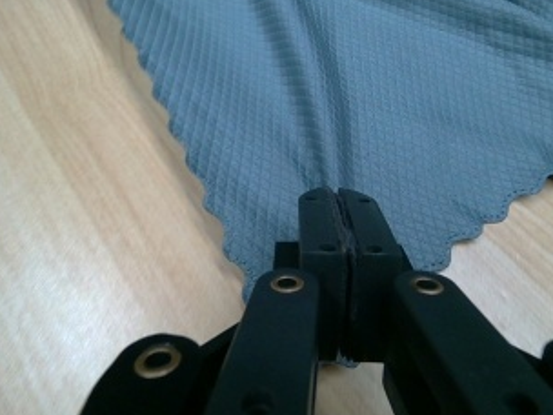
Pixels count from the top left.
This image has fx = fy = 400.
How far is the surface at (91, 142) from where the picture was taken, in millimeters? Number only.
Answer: 133
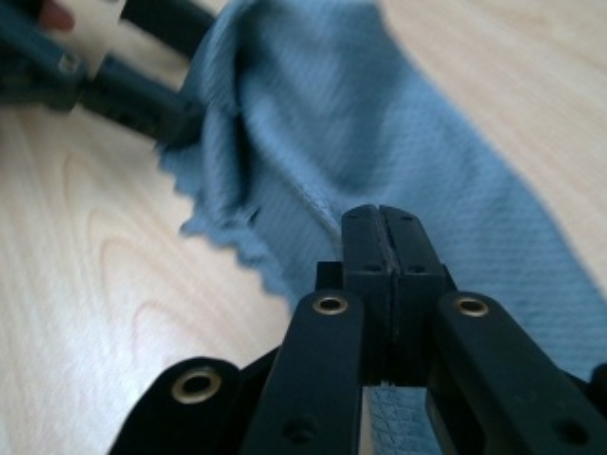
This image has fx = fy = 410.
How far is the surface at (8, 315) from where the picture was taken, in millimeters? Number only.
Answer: 143
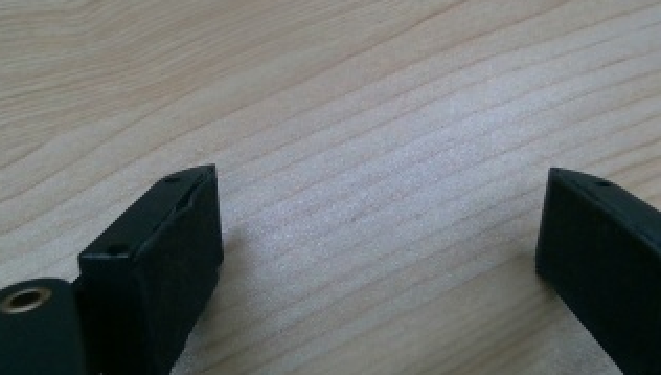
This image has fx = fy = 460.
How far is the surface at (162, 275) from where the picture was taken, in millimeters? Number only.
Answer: 69
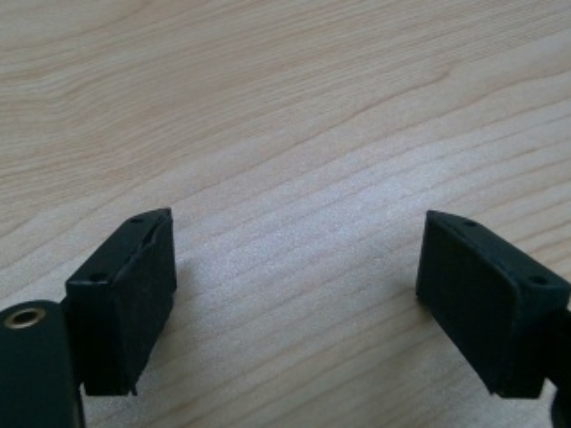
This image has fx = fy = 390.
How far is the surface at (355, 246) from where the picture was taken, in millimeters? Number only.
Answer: 114
